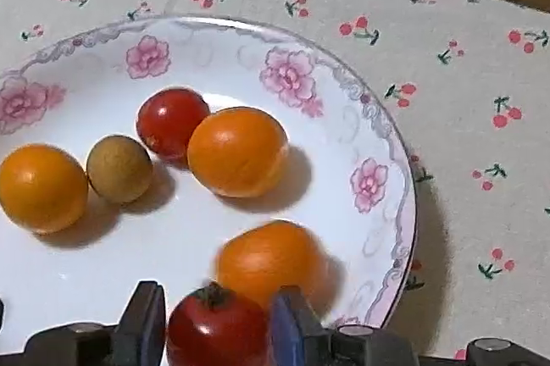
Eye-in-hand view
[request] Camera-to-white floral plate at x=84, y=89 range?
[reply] 27.3 centimeters
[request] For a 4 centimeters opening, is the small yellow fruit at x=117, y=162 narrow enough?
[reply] yes
